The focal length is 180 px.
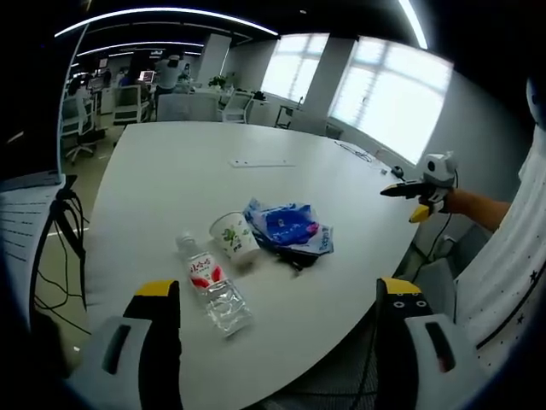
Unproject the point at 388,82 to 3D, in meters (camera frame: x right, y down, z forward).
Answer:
(1.666, -1.813, 1.862)

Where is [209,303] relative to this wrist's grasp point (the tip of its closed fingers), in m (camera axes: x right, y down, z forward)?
(-0.090, 0.085, 0.078)

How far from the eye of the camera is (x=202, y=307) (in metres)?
0.22

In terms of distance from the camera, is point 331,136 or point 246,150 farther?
point 331,136

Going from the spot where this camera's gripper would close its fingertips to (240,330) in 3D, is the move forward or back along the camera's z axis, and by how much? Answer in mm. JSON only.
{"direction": "forward", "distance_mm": 86}

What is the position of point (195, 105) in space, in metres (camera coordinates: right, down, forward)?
(-0.547, -0.647, 0.977)

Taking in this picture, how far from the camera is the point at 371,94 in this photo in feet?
7.06

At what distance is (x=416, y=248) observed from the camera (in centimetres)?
196.9

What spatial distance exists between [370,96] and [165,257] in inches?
120.86

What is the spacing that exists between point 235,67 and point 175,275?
22.138 feet

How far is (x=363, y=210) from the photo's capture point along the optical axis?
2.106 feet

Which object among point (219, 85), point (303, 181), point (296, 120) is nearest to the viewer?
point (303, 181)

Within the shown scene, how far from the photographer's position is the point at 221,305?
20.7 cm

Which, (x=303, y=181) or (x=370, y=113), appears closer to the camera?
(x=303, y=181)

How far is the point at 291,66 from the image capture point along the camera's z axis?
126.44 inches

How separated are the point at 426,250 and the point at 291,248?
2.65 meters

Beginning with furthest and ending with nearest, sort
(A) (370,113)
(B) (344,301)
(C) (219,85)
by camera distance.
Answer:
(C) (219,85), (A) (370,113), (B) (344,301)

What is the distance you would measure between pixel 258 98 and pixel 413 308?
392.7cm

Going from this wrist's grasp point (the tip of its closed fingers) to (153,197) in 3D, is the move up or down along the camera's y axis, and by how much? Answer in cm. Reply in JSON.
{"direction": "up", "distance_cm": 6.3}

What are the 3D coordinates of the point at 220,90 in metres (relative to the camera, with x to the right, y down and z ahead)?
(-1.086, -2.125, 2.782)

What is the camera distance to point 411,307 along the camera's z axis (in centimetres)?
6.2

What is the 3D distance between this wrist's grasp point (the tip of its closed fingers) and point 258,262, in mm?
214

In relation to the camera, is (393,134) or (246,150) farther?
(393,134)

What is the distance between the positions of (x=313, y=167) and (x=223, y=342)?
0.78 metres

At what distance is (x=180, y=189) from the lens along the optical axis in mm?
421

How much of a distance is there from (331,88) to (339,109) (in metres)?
0.43

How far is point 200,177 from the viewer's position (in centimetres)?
49.2
